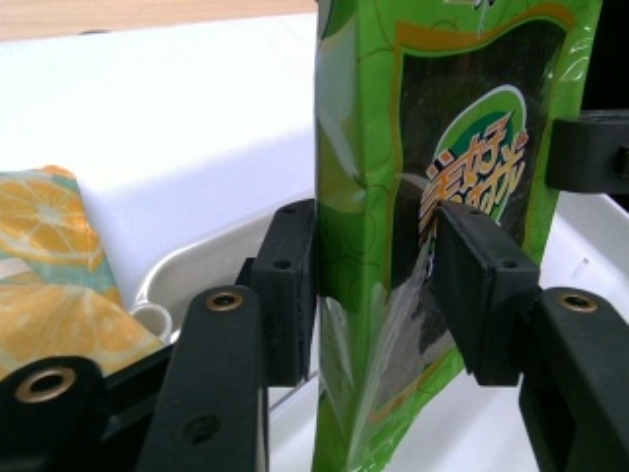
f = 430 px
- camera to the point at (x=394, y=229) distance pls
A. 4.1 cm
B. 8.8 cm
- B
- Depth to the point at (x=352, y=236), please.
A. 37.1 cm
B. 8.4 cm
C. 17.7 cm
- B
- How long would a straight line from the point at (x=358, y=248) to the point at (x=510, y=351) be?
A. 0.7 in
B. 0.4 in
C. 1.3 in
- C
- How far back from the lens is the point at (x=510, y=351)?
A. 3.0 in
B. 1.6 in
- A
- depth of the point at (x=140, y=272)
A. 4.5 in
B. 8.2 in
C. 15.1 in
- B
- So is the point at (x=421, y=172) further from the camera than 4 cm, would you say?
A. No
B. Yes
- B
